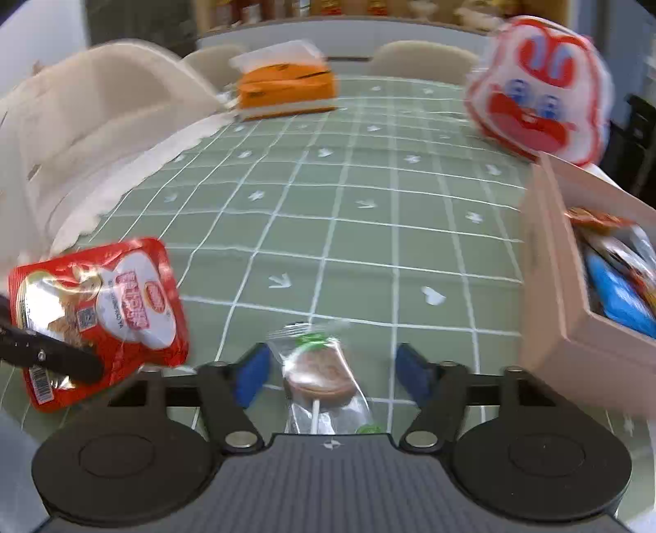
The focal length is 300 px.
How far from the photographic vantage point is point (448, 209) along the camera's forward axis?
10.14 inches

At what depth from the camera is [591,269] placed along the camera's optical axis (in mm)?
176

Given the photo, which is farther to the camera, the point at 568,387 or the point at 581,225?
the point at 581,225

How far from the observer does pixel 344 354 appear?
16.5 centimetres

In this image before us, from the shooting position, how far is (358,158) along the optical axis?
322 mm

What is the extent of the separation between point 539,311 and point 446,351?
0.066 m

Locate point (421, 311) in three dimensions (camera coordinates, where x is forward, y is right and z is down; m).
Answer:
(0.183, 0.055, 0.021)

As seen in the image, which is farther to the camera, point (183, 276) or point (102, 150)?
point (102, 150)

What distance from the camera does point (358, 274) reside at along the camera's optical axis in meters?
0.206

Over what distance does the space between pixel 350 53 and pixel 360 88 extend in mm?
791

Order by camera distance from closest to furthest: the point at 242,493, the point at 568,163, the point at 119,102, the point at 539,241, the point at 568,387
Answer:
the point at 242,493
the point at 568,387
the point at 539,241
the point at 568,163
the point at 119,102

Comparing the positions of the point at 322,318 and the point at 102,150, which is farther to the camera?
the point at 102,150

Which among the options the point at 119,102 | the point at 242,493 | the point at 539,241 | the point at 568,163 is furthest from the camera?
the point at 119,102

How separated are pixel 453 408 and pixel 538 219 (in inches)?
7.86

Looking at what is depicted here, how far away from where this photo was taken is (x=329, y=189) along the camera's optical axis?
279 millimetres

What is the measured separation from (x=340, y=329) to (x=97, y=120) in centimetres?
58.0

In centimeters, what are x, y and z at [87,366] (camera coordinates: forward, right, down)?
(12.1, -13.2, 4.8)

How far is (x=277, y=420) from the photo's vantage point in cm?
13.2

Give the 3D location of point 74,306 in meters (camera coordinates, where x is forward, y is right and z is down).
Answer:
(0.128, -0.146, 0.017)

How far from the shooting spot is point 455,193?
10.89 inches

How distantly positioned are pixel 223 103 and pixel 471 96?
1.349ft

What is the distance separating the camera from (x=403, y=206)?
0.852 feet

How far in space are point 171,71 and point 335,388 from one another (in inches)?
21.71
